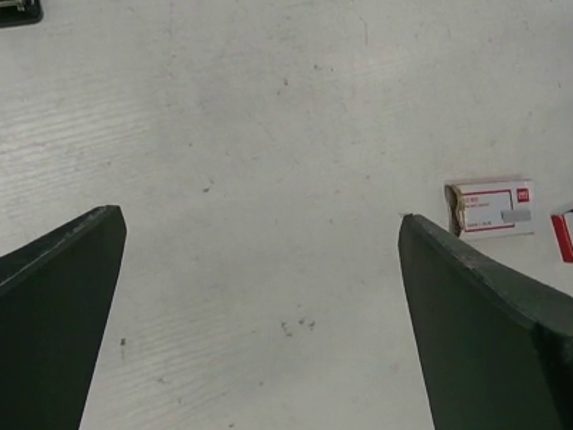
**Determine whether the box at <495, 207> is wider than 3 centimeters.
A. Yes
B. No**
A.

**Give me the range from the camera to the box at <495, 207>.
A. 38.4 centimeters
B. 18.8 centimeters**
A.

